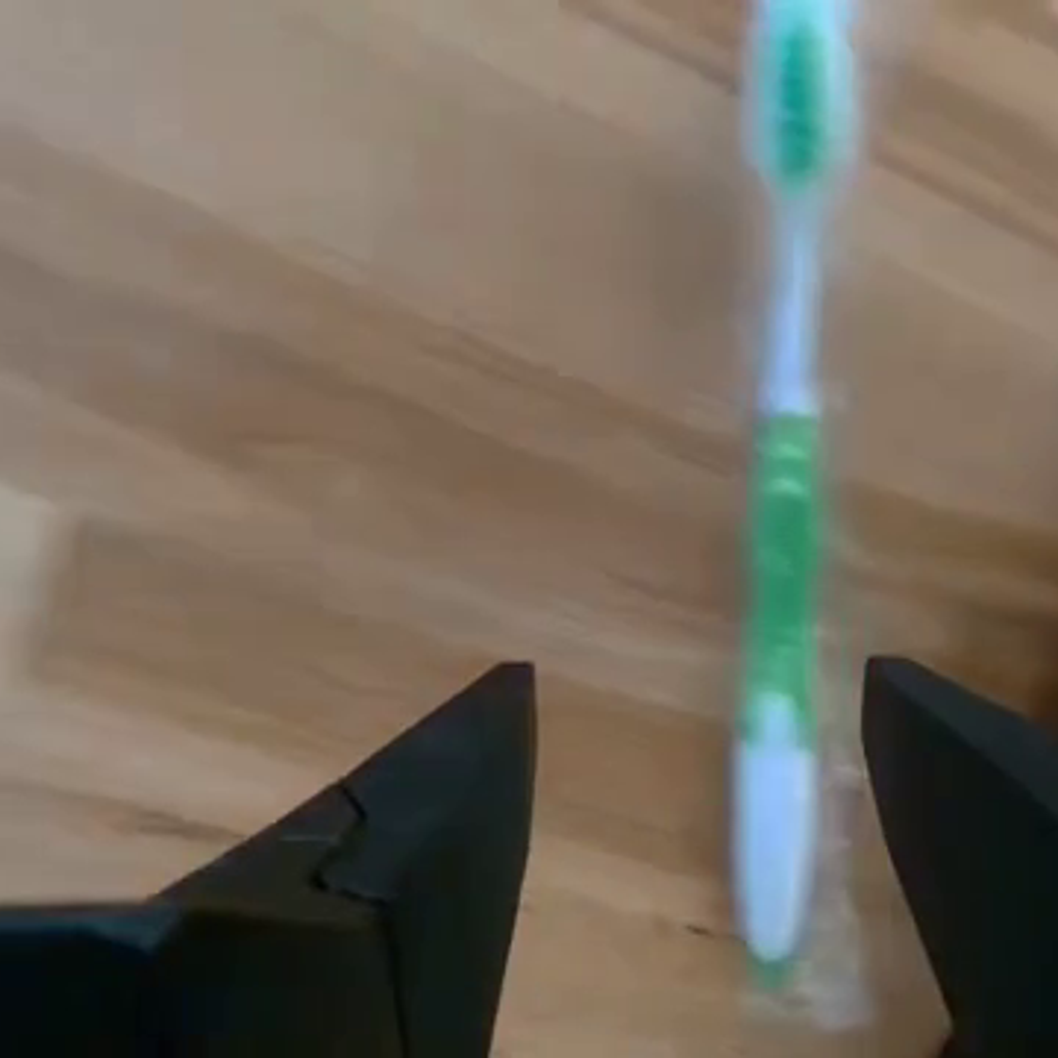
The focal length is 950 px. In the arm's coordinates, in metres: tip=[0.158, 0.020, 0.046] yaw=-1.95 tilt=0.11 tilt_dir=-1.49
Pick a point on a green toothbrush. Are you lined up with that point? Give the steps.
Green toothbrush: at (780, 504)
Going straight down, the gripper lands at: (654, 538)
Error right in the picture ≈ 0.021 m
Error up in the picture ≈ 0.006 m
Picture right, in the arm's axes = (cos(yaw), sin(yaw)) = (cos(-1.95), sin(-1.95)) = (-0.370, -0.929)
Picture up, in the arm's axes = (-sin(yaw), cos(yaw)) = (0.929, -0.370)
Move = error right · picture right + error up · picture up = 0.021 · (-0.370, -0.929) + 0.006 · (0.929, -0.370) = (-0.002, -0.022) m
Goal = tip + move = (0.158, 0.020) + (-0.002, -0.022) = (0.156, -0.002) m
Distance to move = √((-0.002)² + (-0.022)²) = 0.022 m
Lined up (within 0.02 m)? 0.022 ≥ 0.02, so no
